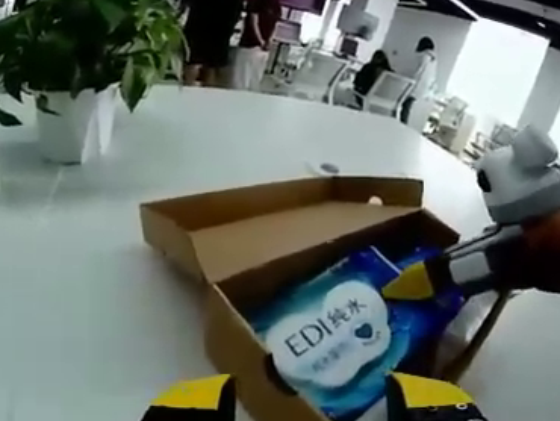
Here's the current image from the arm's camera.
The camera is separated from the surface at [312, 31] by 436 centimeters.
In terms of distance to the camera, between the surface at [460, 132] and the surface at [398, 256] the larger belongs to the surface at [460, 132].
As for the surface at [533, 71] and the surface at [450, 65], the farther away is the surface at [450, 65].
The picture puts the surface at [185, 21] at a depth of 233 centimeters.
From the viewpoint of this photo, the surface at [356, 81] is 309 centimeters away.
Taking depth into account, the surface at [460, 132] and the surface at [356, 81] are 217 centimeters apart.
